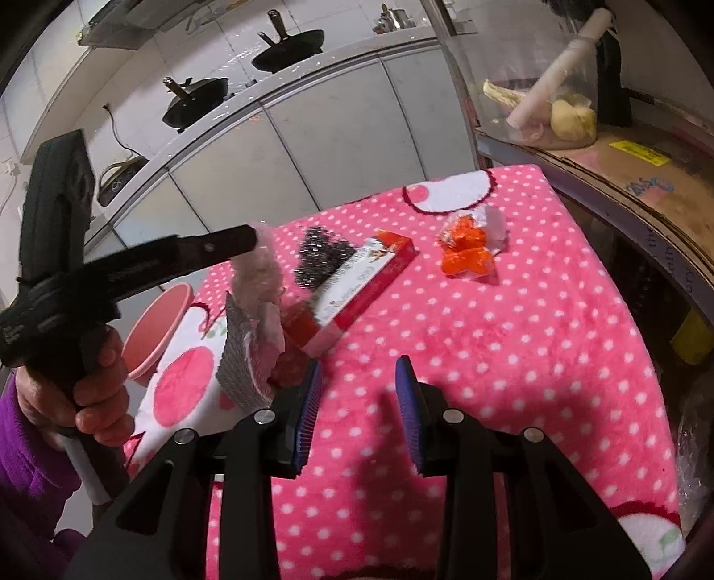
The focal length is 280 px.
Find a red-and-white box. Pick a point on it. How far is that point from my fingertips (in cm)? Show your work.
Where the fingertips would meet: pixel (359, 369), depth: about 12.9 cm
Red-and-white box: pixel (316, 323), depth: about 21.3 cm
Ahead = object depth - fingertip depth = 21.3 - 12.9 = 8.4 cm
Right of the fingertips: about -3.4 cm
Down from the fingertips: about -1.4 cm
Total distance = sqrt(ahead^2 + right^2 + down^2) = sqrt(8.4^2 + (-3.4)^2 + (-1.4)^2) = 9.2 cm
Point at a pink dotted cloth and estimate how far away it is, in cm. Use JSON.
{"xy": [544, 347], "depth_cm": 14.6}
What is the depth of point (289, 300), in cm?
28.4
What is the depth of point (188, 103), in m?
0.689
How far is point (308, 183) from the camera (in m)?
0.853
